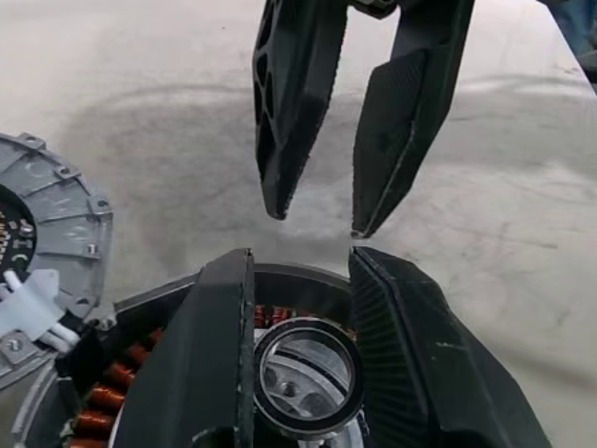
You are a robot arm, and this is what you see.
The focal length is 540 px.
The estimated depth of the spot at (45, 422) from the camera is 9.6 cm.
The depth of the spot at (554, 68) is 32.1 cm.
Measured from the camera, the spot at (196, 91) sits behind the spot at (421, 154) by 13.4 cm.
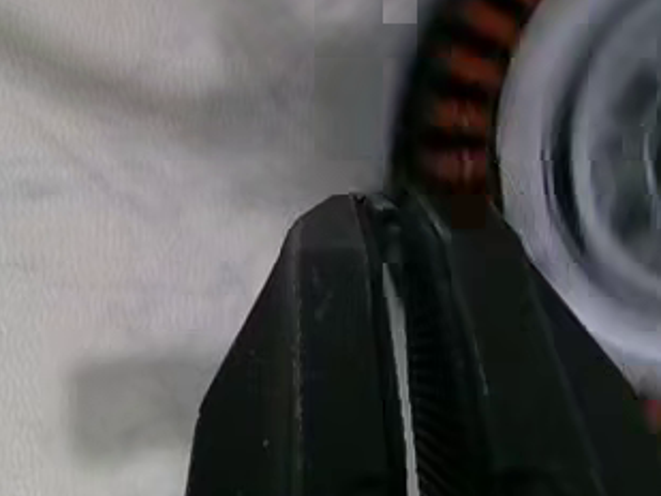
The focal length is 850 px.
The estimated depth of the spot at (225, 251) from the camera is 11.6 cm.
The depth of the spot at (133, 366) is 11.5 cm.
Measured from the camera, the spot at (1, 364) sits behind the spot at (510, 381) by 4.4 cm.
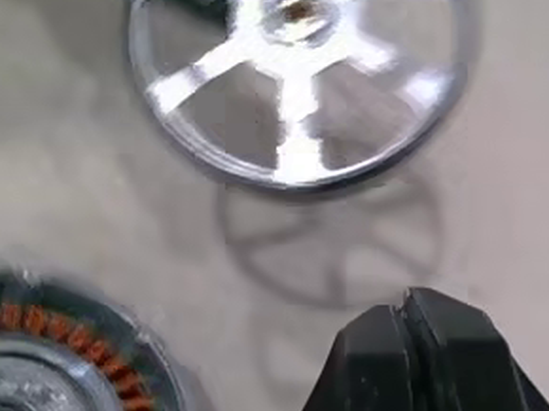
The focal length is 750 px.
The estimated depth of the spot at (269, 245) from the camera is 29.0 cm.
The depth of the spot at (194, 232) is 28.1 cm.
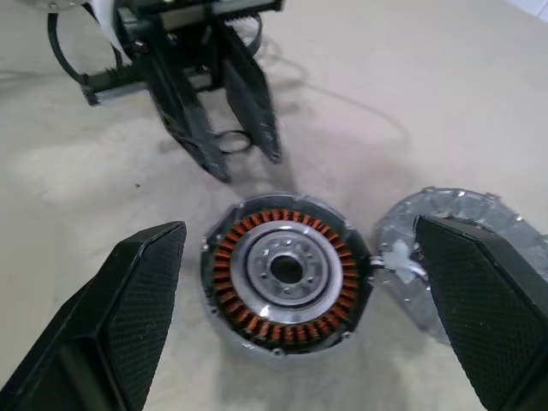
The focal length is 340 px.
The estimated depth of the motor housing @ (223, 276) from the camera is 17.3 cm.
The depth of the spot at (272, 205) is 20.1 cm.
